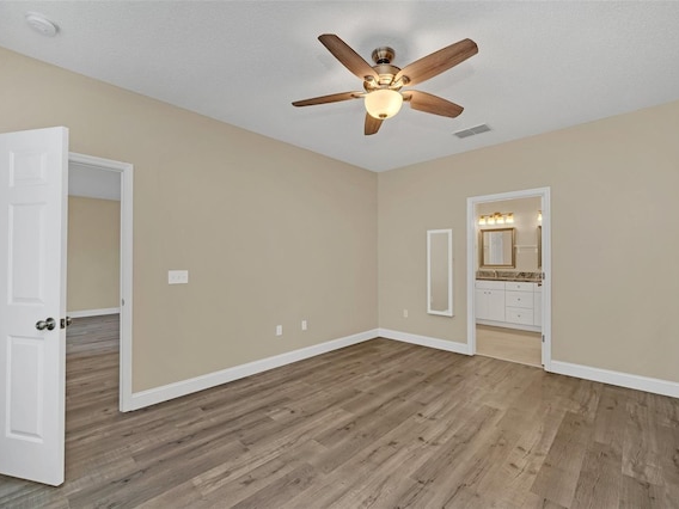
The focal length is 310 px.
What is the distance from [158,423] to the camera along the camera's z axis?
2.73 m

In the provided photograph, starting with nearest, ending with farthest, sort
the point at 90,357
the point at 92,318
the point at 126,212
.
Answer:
the point at 126,212 → the point at 90,357 → the point at 92,318

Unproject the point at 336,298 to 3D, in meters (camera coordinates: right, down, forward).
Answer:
(-0.03, 0.68, 4.91)

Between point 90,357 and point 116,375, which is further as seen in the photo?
point 90,357

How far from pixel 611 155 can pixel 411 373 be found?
3340 mm

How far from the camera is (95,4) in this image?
1979 millimetres

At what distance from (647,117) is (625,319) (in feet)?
7.01

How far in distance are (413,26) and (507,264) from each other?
18.6 feet

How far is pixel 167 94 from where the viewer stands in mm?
3064

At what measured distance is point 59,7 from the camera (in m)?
2.03

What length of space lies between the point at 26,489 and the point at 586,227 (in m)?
5.29

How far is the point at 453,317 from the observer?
4653mm

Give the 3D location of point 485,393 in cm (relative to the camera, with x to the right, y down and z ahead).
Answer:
(153, 144, 320)

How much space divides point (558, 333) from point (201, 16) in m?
4.62

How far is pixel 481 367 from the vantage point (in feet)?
13.0

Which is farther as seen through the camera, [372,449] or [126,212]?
[126,212]

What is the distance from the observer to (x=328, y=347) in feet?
15.4

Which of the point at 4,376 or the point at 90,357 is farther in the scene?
the point at 90,357

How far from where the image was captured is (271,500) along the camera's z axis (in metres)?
1.84

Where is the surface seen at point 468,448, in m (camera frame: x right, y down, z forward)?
(0.96, 1.44, 2.28)

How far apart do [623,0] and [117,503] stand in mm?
4168

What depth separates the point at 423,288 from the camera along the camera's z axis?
198 inches

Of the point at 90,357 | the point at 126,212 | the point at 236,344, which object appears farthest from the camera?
the point at 90,357
